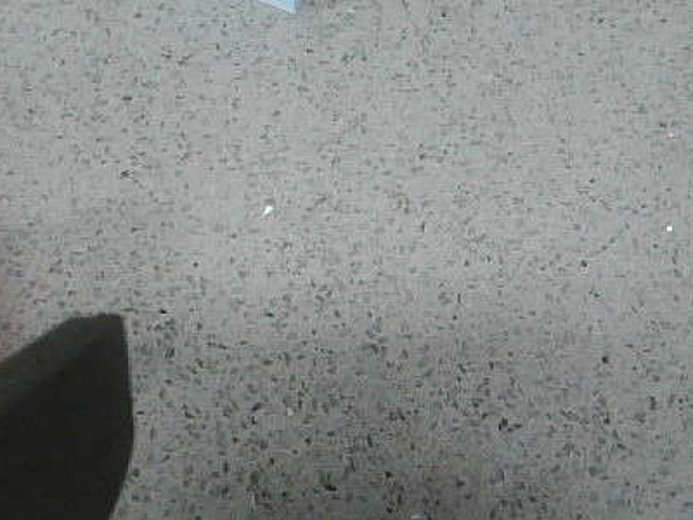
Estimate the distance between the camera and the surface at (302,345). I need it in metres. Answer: About 0.281m.
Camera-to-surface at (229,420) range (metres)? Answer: Approximately 0.274m.
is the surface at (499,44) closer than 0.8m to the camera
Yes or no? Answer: yes
